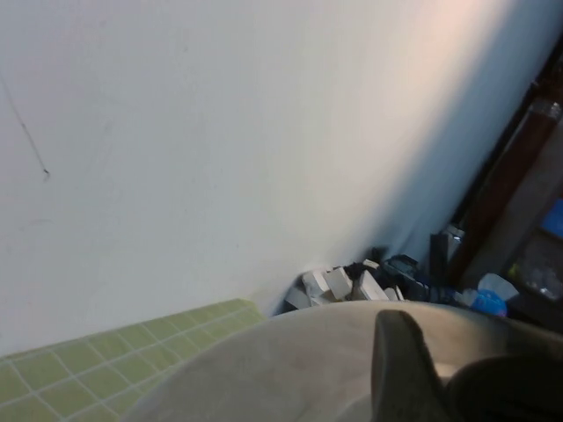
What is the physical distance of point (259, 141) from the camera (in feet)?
2.164

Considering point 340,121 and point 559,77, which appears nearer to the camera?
point 340,121

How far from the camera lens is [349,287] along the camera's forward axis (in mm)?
1056

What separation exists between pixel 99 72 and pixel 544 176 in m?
1.843

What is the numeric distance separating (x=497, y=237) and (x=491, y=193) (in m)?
0.175

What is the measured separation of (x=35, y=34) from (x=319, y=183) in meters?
0.555

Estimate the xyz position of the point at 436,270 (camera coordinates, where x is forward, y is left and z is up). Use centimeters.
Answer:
(158.0, -46.9, -15.5)

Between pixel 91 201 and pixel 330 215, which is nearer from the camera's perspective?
pixel 91 201

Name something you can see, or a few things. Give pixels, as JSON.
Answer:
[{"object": "lid", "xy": [299, 370]}]

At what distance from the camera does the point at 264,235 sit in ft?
2.660

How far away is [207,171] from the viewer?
0.608 metres

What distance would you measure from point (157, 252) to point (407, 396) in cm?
56.1

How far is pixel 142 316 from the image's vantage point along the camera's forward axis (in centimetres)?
66.5

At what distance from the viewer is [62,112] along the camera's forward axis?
421 millimetres

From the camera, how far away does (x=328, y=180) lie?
88.8cm

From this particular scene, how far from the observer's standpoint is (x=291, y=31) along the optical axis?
0.590m

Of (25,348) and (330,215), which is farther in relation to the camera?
(330,215)

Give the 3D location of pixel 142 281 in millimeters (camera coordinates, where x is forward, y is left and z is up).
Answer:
(625, 160, -75)
